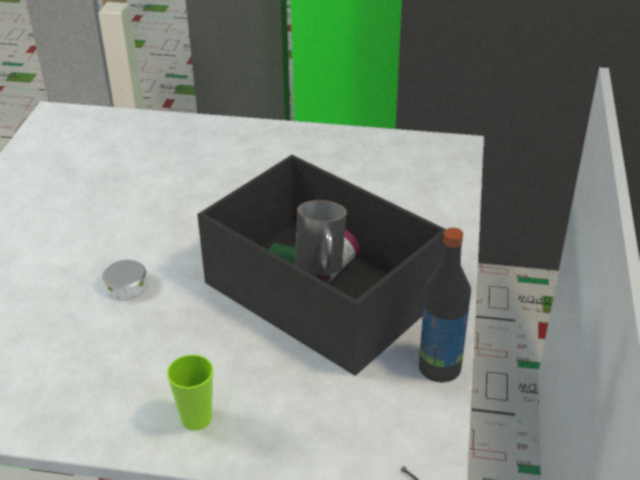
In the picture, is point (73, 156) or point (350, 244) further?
point (73, 156)

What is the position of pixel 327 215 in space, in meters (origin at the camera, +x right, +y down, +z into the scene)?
(0.014, -0.045, 1.733)

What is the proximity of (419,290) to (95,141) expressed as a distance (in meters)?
0.95

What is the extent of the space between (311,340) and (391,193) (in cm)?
50.7

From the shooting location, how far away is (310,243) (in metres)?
1.67

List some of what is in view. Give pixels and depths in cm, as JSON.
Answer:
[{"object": "cup", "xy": [195, 397], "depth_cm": 148.9}, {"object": "can", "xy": [125, 279], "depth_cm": 179.4}]

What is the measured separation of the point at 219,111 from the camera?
3525mm

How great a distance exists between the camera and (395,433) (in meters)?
1.54

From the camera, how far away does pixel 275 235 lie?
194.2 cm

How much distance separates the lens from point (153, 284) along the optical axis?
1835 mm

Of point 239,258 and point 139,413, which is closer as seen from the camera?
point 139,413

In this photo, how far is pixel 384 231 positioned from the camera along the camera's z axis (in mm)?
1794

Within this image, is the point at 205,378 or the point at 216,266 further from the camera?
the point at 216,266

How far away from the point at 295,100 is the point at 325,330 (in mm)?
1702

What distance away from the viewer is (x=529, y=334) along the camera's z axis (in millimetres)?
2852

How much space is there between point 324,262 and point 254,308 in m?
0.18

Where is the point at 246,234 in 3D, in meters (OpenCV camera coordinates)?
(-0.146, -0.011, 1.862)

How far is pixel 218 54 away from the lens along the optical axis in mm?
3374
